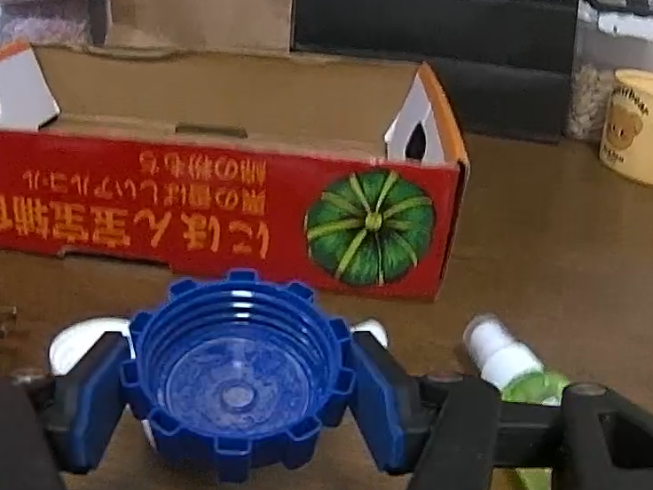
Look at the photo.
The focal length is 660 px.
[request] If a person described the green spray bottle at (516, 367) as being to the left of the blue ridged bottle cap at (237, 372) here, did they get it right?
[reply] No
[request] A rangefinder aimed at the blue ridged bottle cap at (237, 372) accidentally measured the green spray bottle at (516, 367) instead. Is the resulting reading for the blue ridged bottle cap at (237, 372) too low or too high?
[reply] Too high
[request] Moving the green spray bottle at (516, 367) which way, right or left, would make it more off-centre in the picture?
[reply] Right
